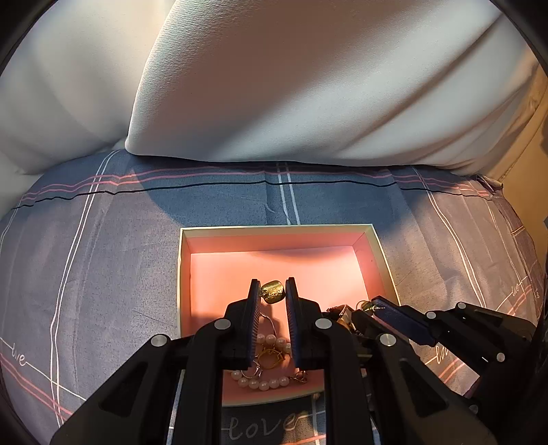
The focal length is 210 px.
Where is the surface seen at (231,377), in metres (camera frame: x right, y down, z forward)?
(-0.038, 0.133, 0.154)

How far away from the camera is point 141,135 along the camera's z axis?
14.5 cm

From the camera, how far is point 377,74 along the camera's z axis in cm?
11.4

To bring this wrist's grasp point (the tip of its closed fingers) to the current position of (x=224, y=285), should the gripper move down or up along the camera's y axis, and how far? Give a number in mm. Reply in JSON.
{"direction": "down", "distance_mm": 21}

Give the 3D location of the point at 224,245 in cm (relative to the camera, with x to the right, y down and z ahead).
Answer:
(-4.9, 1.6, 20.8)

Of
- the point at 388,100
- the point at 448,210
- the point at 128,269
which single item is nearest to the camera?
the point at 388,100

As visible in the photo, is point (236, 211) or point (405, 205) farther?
point (405, 205)

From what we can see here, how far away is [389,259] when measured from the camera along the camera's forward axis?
0.802 ft

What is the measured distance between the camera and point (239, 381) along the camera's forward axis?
0.495 feet

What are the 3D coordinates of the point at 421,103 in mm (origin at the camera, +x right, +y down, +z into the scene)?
(161, -138, 155)

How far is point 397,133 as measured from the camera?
0.624 feet

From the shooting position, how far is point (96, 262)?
0.614 feet

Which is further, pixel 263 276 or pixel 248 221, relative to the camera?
pixel 248 221

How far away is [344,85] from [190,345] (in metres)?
0.193

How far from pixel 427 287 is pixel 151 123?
1.173ft

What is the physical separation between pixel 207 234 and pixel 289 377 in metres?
0.154

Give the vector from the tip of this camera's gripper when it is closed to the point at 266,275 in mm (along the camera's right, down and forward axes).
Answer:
(-7, 13, 85)

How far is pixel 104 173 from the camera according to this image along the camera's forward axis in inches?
10.11

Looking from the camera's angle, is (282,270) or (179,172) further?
(179,172)

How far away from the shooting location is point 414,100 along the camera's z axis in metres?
0.151

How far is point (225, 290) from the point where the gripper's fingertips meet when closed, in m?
0.088

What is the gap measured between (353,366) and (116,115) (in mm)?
381

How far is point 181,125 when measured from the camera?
0.150m

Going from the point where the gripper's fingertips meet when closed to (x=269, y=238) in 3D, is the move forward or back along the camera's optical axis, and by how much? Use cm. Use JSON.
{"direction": "forward", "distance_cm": 7.7}

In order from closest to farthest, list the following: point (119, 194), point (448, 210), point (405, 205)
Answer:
point (119, 194), point (405, 205), point (448, 210)

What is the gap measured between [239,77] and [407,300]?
28.6 centimetres

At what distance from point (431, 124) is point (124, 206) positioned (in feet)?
1.355
